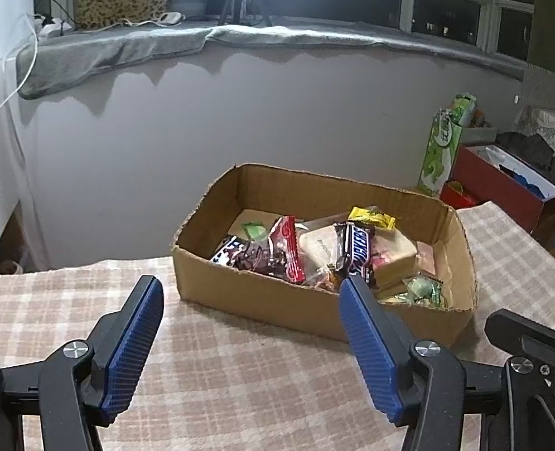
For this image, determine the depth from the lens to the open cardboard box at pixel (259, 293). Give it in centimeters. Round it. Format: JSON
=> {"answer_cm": 26}
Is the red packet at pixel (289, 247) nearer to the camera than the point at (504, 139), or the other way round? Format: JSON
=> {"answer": "red packet at pixel (289, 247)"}
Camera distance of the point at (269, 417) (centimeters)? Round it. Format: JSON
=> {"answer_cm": 22}
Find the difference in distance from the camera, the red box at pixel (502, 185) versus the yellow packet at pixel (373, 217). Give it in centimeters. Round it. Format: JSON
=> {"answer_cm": 39}
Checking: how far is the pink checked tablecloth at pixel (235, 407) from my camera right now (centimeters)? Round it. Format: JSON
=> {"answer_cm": 22}
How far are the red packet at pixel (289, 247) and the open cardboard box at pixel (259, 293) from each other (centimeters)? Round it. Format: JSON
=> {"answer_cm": 4}
